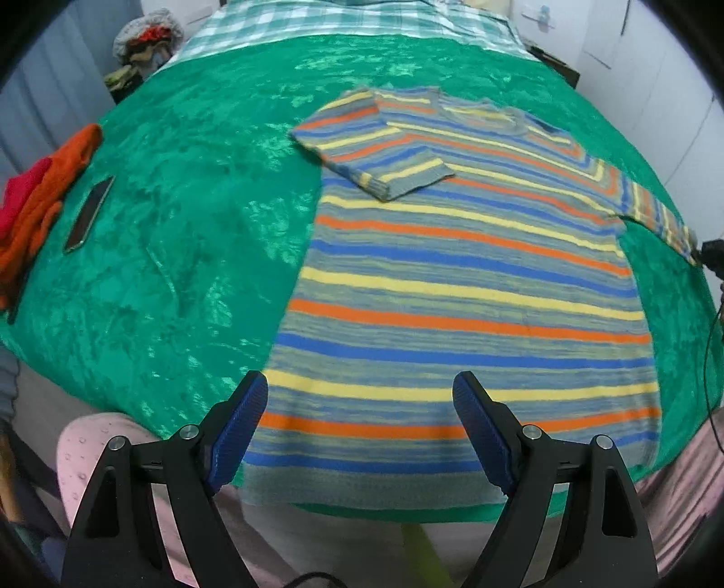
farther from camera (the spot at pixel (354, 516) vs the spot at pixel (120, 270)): The spot at pixel (120, 270).
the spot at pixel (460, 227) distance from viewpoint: 232 millimetres.
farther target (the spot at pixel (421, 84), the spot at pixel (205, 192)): The spot at pixel (421, 84).
